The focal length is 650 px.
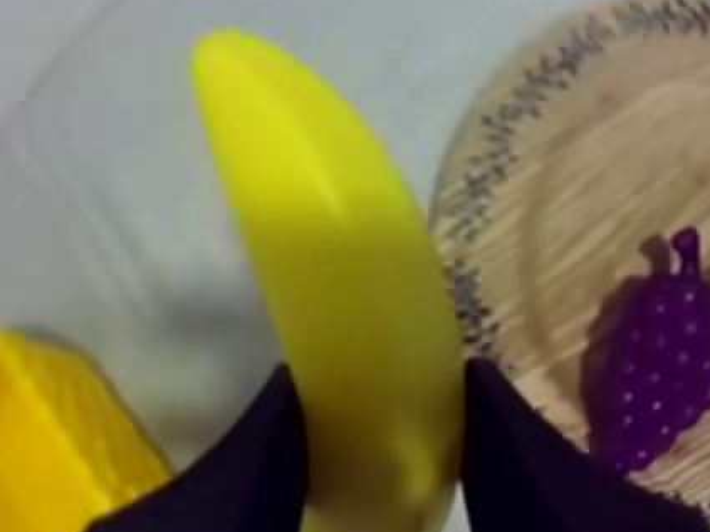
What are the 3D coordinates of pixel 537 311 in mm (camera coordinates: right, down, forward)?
(102, 25, 352)

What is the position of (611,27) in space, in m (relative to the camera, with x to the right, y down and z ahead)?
(0.149, -0.139, 0.339)

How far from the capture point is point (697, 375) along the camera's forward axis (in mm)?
292

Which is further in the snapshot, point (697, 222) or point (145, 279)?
point (145, 279)

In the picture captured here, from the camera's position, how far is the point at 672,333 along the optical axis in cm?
29.3

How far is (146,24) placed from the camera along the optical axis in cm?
41.4

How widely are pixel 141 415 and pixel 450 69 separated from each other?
0.979ft

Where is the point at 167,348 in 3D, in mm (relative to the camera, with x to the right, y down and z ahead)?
(-121, 53, 405)

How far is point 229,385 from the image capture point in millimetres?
394

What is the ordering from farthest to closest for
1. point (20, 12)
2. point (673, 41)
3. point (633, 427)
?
point (20, 12)
point (673, 41)
point (633, 427)

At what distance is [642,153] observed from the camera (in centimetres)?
34.5

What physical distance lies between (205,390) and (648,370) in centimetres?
26.2

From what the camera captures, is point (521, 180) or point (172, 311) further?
point (172, 311)

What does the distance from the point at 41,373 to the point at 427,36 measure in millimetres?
294

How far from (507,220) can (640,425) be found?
0.13m

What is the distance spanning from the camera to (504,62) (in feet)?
1.19

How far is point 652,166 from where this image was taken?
34.4cm

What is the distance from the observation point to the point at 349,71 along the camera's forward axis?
0.39 meters

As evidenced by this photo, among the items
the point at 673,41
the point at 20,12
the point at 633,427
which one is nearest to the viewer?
the point at 633,427

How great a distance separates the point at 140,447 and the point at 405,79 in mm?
271

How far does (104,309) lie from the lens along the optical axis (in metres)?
0.42

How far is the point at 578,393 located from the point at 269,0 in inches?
12.17

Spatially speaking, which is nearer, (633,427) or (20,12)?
(633,427)
